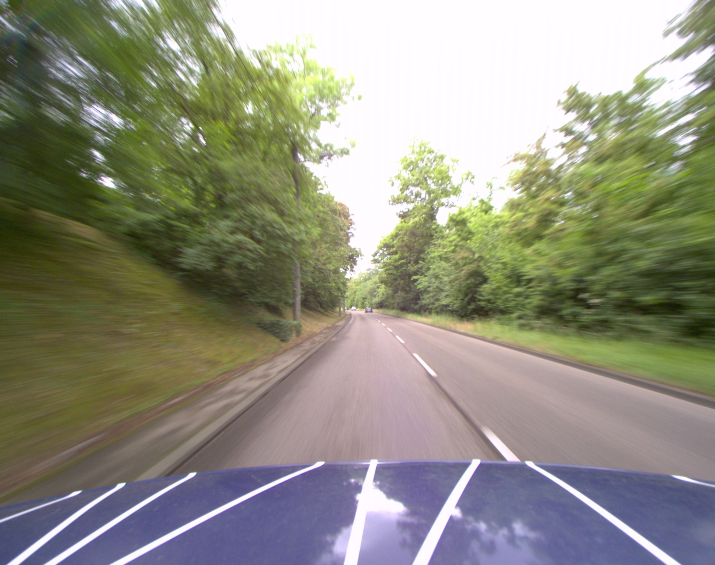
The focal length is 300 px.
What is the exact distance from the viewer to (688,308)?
5947mm

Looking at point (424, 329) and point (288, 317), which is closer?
point (288, 317)

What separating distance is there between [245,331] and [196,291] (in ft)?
8.12

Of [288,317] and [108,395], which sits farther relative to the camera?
[288,317]

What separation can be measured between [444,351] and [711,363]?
256 inches

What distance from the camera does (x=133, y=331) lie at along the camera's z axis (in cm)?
655

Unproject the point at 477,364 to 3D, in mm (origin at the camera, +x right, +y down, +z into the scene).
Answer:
(3322, 2274, 7977)

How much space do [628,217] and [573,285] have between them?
2.37m

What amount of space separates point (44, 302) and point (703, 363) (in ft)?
39.7

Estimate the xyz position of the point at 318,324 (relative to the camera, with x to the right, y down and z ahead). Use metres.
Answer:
(-2.86, 3.22, 22.66)

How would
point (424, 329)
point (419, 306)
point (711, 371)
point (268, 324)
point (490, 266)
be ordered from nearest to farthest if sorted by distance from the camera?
point (711, 371)
point (268, 324)
point (490, 266)
point (424, 329)
point (419, 306)

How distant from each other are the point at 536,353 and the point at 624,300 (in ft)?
8.51

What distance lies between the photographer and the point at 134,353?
5.81m

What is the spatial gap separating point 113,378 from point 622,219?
39.1 feet

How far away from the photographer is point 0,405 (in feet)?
11.6

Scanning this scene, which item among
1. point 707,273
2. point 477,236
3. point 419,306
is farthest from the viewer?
point 419,306

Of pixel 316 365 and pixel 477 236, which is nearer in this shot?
pixel 316 365

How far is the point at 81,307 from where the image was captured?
6.14 metres

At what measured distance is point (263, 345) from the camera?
1037cm

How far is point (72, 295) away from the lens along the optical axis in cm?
645

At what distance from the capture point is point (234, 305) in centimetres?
1286

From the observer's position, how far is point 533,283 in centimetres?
1241

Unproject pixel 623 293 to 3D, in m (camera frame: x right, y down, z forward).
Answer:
(7.58, 0.33, 8.16)
